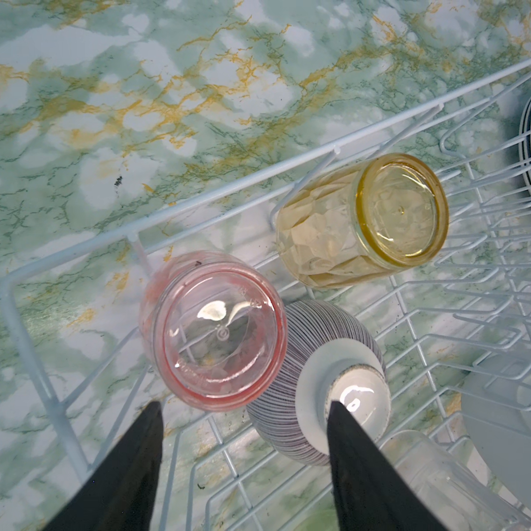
Which side of the pink tumbler at <214, 331>, left or right in the camera view, faces away from the yellow tumbler at <394, 216>? -> Left.
If a robot wrongly reported which side of the pink tumbler at <214, 331> the yellow tumbler at <394, 216> is on, what did it report, right or left? -> Left.
